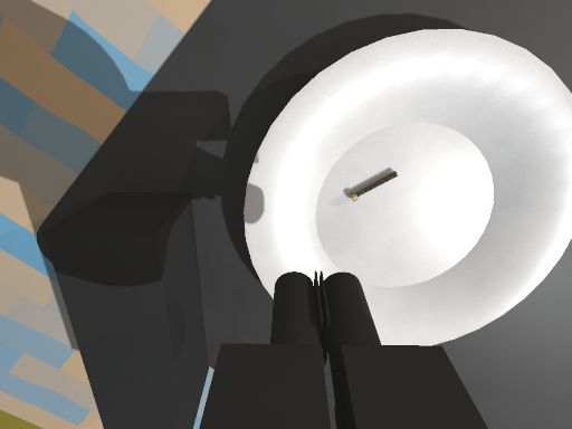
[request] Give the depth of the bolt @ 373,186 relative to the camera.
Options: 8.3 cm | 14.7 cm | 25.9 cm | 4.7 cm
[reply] 14.7 cm
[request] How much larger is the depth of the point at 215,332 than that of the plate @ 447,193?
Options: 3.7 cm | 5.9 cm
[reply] 3.7 cm
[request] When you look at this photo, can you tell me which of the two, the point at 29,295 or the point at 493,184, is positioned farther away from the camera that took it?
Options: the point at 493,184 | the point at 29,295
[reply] the point at 29,295
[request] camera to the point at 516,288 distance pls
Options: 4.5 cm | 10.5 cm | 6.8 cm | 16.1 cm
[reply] 16.1 cm
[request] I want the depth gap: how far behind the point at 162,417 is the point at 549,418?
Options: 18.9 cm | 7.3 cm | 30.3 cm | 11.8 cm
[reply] 7.3 cm
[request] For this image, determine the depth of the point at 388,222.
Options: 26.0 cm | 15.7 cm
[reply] 15.7 cm
